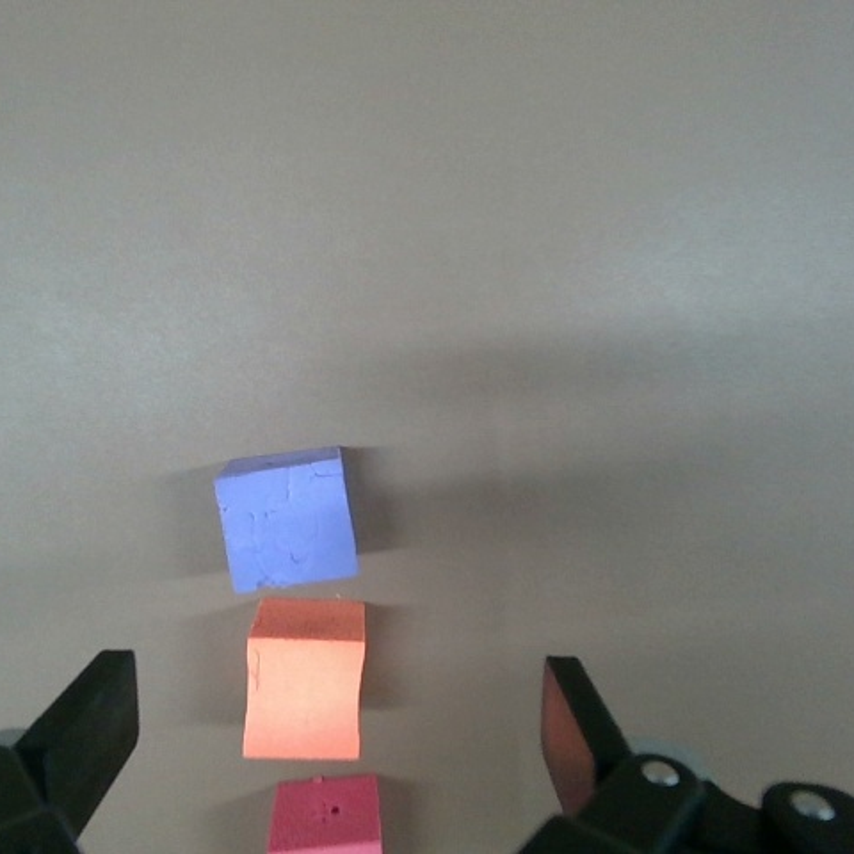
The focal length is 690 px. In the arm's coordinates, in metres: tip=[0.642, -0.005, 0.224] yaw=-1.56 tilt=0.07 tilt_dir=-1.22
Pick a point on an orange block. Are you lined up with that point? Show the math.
Orange block: at (285, 671)
Spot straight below the gripper: (341, 540)
Error right in the picture ≈ -0.013 m
Error up in the picture ≈ 0.007 m, after correcting for the viewing angle (in raw pixels, the point is below the landing spot)
Picture right, in the arm's axes = (cos(yaw), sin(yaw)) = (cos(-1.56), sin(-1.56)) = (0.011, -1.000)
Picture up, in the arm's axes = (-sin(yaw), cos(yaw)) = (1.000, 0.011)
Move = error right · picture right + error up · picture up = -0.013 · (0.011, -1.000) + 0.007 · (1.000, 0.011) = (0.007, 0.013) m
Target = tip + move = (0.642, -0.005) + (0.007, 0.013) = (0.649, 0.008) m
Distance to move = √(0.007² + 0.013²) = 0.015 m
Lined up (within 0.02 m)? 0.015 < 0.02, so yes
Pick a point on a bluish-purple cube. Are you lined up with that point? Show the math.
Bluish-purple cube: at (285, 515)
Spot straight below the gripper: (341, 540)
Error right in the picture ≈ -0.027 m
Error up in the picture ≈ 0.013 m
Picture right, in the arm's axes = (cos(yaw), sin(yaw)) = (cos(-1.56), sin(-1.56)) = (0.011, -1.000)
Picture up, in the arm's axes = (-sin(yaw), cos(yaw)) = (1.000, 0.011)
Move = error right · picture right + error up · picture up = -0.027 · (0.011, -1.000) + 0.013 · (1.000, 0.011) = (0.013, 0.027) m
Target = tip + move = (0.642, -0.005) + (0.013, 0.027) = (0.655, 0.022) m
Distance to move = √(0.013² + 0.027²) = 0.030 m
Lined up (within 0.02 m)? 0.030 ≥ 0.02, so no
